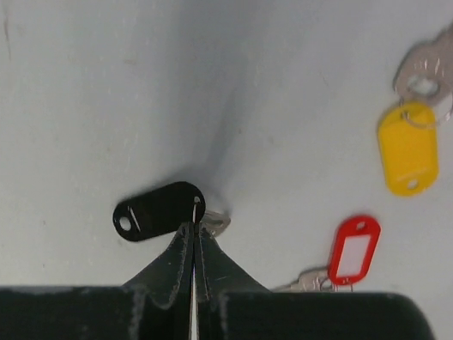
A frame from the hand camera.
**will need to grip the yellow key at x=407, y=146, how wide is it**
About 24mm.

**Which is at a greater distance from the camera, the red key at x=358, y=235 or the yellow key at x=407, y=146?**
The red key.

